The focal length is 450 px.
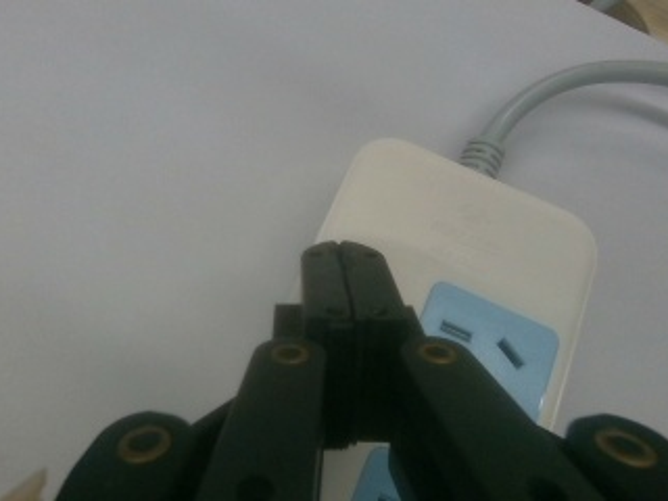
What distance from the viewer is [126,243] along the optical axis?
0.453 ft

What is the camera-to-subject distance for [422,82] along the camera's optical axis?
170 millimetres

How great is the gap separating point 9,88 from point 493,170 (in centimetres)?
16.2

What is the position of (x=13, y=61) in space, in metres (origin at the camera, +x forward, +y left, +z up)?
(0.148, 0.111, 0.066)

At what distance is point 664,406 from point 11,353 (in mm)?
202

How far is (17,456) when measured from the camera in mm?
118

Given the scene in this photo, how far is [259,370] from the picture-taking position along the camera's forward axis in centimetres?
6.8

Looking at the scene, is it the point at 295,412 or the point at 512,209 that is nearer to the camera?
the point at 295,412

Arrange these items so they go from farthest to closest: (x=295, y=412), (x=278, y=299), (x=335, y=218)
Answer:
(x=278, y=299) → (x=335, y=218) → (x=295, y=412)

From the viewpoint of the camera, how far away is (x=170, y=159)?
0.15 metres

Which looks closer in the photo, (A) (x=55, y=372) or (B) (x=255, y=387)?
(B) (x=255, y=387)

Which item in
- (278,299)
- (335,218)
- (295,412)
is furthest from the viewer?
(278,299)

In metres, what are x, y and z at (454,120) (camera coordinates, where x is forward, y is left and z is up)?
(0.168, -0.043, 0.047)

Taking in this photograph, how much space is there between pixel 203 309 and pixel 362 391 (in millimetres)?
72

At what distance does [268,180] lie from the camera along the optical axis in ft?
0.49

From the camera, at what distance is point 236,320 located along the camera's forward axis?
0.14 meters

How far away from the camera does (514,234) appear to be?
126mm

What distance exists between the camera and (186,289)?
0.14 meters

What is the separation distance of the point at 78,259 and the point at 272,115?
0.08 m

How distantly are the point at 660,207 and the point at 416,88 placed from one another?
0.10 meters

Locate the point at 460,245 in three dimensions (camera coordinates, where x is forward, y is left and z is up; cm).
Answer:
(12.3, -3.3, 0.1)

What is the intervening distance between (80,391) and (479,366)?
0.11 meters

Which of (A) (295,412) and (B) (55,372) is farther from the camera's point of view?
(B) (55,372)
